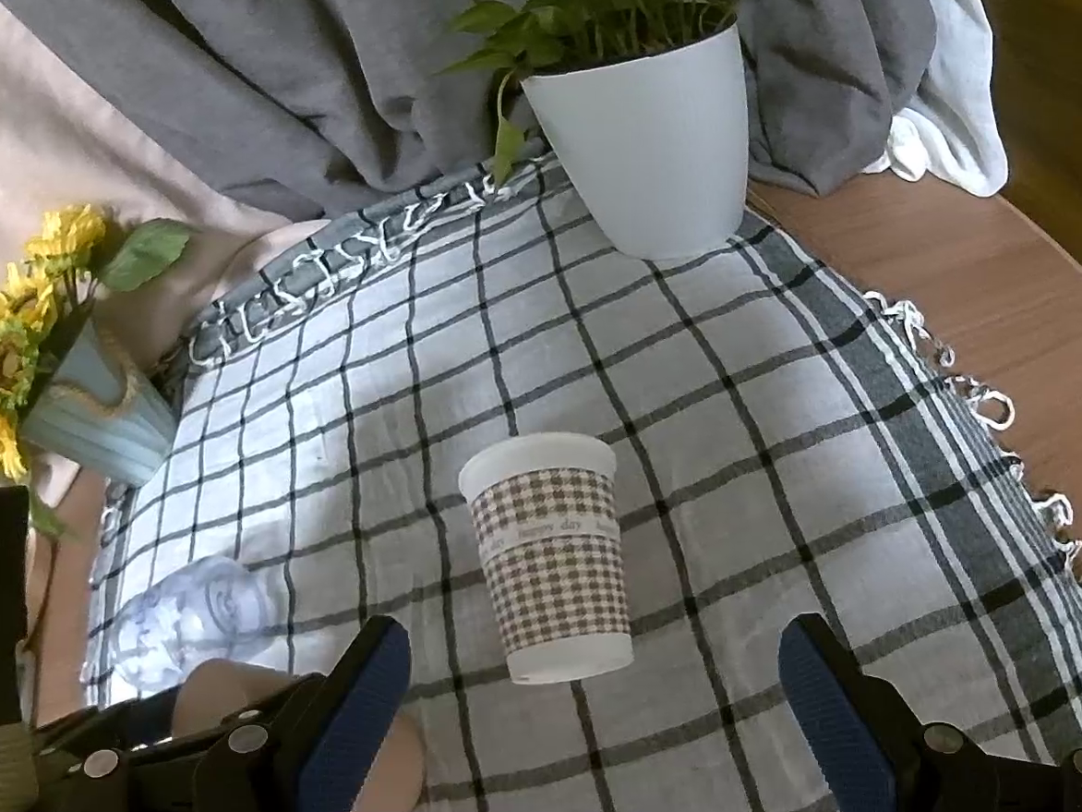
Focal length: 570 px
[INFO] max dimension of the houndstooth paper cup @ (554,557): 100 millimetres
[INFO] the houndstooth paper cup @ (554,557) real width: 58 millimetres
